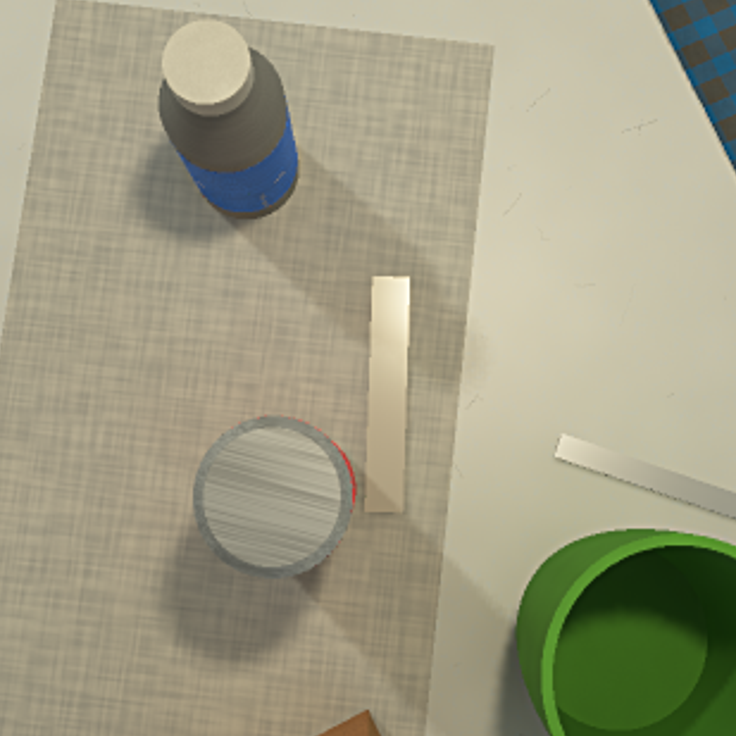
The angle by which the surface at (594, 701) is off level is 0°.
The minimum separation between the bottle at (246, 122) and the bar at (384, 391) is 5.3 cm.
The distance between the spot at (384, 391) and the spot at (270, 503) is 14.4 cm.
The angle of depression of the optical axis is 85°.
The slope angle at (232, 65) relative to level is 0°.
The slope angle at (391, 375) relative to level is 0°.
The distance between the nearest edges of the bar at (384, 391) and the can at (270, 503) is 0.4 cm.
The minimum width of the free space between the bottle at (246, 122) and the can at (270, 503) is 9.7 cm.
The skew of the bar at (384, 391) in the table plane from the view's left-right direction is 88°.
